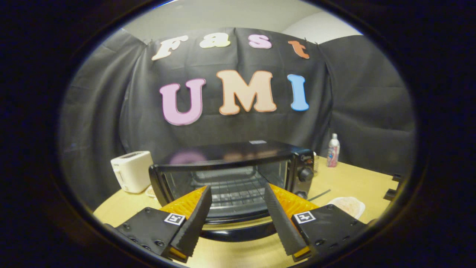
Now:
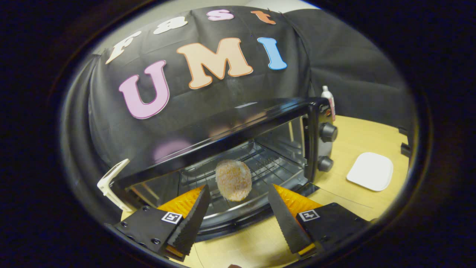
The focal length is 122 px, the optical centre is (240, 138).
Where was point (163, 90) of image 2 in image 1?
[197, 106]
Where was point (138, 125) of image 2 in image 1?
[166, 127]
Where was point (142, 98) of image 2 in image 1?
[178, 106]
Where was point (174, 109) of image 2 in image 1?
[201, 125]
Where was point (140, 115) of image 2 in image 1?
[171, 120]
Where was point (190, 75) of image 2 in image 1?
[222, 101]
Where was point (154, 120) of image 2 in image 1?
[182, 129]
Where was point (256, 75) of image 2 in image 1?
[278, 113]
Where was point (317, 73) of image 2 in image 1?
[337, 117]
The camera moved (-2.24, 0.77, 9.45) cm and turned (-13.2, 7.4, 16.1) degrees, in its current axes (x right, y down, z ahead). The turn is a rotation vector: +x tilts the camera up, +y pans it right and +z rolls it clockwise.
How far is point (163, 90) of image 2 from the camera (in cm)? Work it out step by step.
Same point in image 1: (197, 106)
Lens distortion: too large to triangulate
Estimated depth ~ 44.6 cm
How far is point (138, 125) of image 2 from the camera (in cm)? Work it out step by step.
Same point in image 1: (166, 127)
Lens distortion: too large to triangulate
Estimated depth ~ 44.2 cm
